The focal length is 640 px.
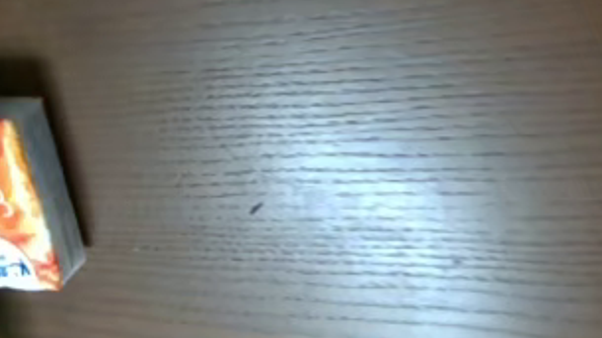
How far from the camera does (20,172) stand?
22.6cm

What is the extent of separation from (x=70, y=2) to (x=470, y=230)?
0.16 meters

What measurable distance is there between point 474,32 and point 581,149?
0.176 ft

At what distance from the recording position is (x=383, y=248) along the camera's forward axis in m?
0.24

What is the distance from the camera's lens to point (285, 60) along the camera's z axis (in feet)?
0.70

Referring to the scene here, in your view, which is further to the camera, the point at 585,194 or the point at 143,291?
the point at 143,291

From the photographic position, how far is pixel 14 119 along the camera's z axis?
22.0 cm

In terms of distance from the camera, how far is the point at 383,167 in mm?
227

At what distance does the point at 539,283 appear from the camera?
0.779 ft

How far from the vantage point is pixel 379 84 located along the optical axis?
21.2 centimetres

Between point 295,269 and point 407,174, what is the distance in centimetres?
6.3

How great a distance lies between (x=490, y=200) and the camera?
0.737 ft

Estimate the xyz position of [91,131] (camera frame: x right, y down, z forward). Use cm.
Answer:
(-7.9, -1.4, 24.3)

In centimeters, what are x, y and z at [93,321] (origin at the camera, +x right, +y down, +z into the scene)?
(-9.4, 6.9, 29.2)

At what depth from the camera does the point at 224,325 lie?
0.28 meters

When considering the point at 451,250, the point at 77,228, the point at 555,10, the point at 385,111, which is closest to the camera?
the point at 555,10

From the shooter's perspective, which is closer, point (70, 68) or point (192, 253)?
point (70, 68)

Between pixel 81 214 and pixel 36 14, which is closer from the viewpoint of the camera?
pixel 36 14

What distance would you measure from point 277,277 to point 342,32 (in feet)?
0.35

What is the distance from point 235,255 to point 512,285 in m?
0.11

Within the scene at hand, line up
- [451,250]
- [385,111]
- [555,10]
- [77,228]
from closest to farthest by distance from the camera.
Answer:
[555,10] < [385,111] < [451,250] < [77,228]

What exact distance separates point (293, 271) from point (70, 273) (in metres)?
0.09

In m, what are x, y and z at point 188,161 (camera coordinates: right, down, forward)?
(-0.042, -0.003, 0.241)
